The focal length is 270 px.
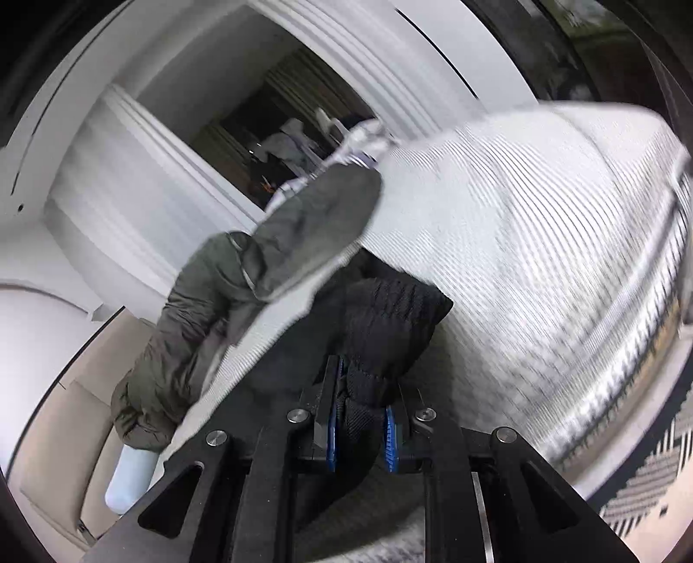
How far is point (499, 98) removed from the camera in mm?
1234

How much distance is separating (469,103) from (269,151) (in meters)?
2.823

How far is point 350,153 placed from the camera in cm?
124.2

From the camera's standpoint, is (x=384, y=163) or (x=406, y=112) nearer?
(x=384, y=163)

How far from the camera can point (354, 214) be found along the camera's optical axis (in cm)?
65.0

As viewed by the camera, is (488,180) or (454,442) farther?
(488,180)

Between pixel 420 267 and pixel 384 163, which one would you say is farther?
pixel 384 163

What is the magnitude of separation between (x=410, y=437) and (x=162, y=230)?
2142mm

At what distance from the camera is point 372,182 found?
31.41 inches

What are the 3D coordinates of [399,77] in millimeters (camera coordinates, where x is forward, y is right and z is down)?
(1352, 294, -1519)

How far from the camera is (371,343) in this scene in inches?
3.89

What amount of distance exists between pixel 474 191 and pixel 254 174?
3.704m

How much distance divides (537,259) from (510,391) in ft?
0.361

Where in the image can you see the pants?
(389, 315)

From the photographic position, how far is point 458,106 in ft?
4.864

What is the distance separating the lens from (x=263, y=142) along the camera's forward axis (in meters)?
3.279

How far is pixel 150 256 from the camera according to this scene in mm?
1563

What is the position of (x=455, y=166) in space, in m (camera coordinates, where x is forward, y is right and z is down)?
(0.429, 0.182, -0.245)
